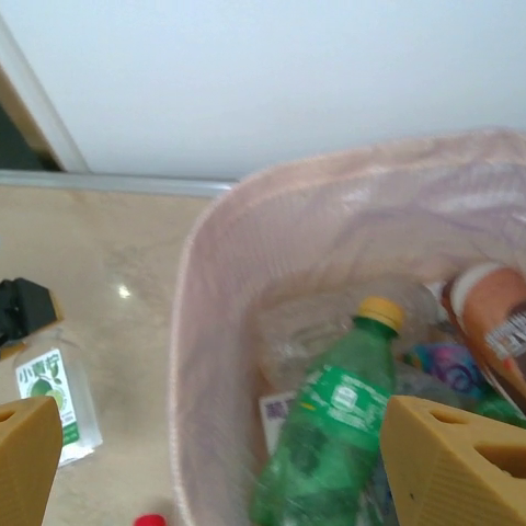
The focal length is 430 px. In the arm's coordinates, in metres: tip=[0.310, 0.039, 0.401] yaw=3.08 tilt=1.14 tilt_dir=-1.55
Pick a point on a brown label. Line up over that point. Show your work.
Brown label: pixel (516, 333)
Going straight down, the gripper lands: below the image
Error right in the image ≈ 0.150 m
Error up in the image ≈ 0.094 m
Image right, in the arm's axes = (cos(yaw), sin(yaw)) = (cos(3.08), sin(3.08)) = (-0.998, 0.062)
Image up, in the arm's axes = (-sin(yaw), cos(yaw)) = (-0.062, -0.998)
Move = error right · image right + error up · image up = 0.150 · (-0.998, 0.062) + 0.094 · (-0.062, -0.998) = (-0.156, -0.085) m
New position = tip + move = (0.310, 0.039) + (-0.156, -0.085) = (0.154, -0.046) m
Distance to move = √((-0.156)² + (-0.085)²) = 0.178 m
Lined up before the move (within 0.02 m)? 0.178 ≥ 0.02, so no
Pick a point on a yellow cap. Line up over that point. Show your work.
Yellow cap: pixel (380, 312)
Going straight down, the gripper lands: below the image
Error right in the image ≈ 0.076 m
Error up in the image ≈ 0.118 m
Image right, in the arm's axes = (cos(yaw), sin(yaw)) = (cos(3.08), sin(3.08)) = (-0.998, 0.062)
Image up, in the arm's axes = (-sin(yaw), cos(yaw)) = (-0.062, -0.998)
Move = error right · image right + error up · image up = 0.076 · (-0.998, 0.062) + 0.118 · (-0.062, -0.998) = (-0.083, -0.113) m
New position = tip + move = (0.310, 0.039) + (-0.083, -0.113) = (0.227, -0.074) m
Distance to move = √((-0.083)² + (-0.113)²) = 0.140 m
Lined up before the move (within 0.02 m)? 0.140 ≥ 0.02, so no
